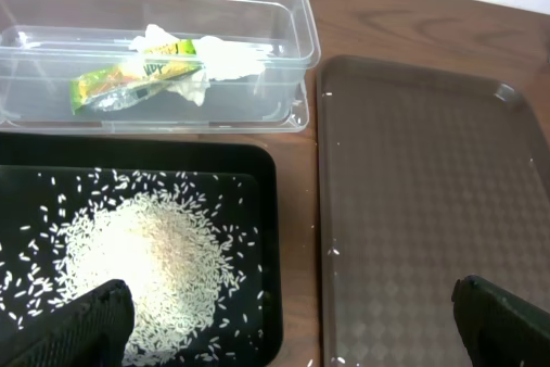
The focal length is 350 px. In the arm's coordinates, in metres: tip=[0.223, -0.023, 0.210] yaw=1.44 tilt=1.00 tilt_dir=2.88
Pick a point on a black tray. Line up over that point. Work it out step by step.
Black tray: at (63, 156)
Going straight down, the gripper lands at: (233, 349)
Offset right in the image: about -0.167 m
Offset up in the image: about 0.150 m
Image right, in the arm's axes = (cos(yaw), sin(yaw)) = (cos(1.44), sin(1.44)) = (0.130, 0.991)
Image up, in the arm's axes = (-sin(yaw), cos(yaw)) = (-0.991, 0.130)
Move = offset right * image right + offset up * image up = -0.167 * (0.130, 0.991) + 0.150 * (-0.991, 0.130) = (-0.170, -0.146) m
New position = tip + move = (0.223, -0.023) + (-0.170, -0.146) = (0.053, -0.169) m
Length of the move = sqrt((-0.170)^2 + (-0.146)^2) = 0.224 m
Lined up before moving (within 0.02 m)? 0.224 >= 0.02, so no
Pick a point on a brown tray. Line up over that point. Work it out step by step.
Brown tray: at (446, 209)
Going straight down, the gripper lands at: (233, 349)
Offset right in the image: about 0.218 m
Offset up in the image: about 0.142 m
Image right, in the arm's axes = (cos(yaw), sin(yaw)) = (cos(1.44), sin(1.44)) = (0.130, 0.991)
Image up, in the arm's axes = (-sin(yaw), cos(yaw)) = (-0.991, 0.130)
Move = offset right * image right + offset up * image up = 0.218 * (0.130, 0.991) + 0.142 * (-0.991, 0.130) = (-0.112, 0.234) m
New position = tip + move = (0.223, -0.023) + (-0.112, 0.234) = (0.111, 0.211) m
Length of the move = sqrt((-0.112)^2 + 0.234^2) = 0.259 m
Lined up before moving (within 0.02 m)? 0.259 >= 0.02, so no
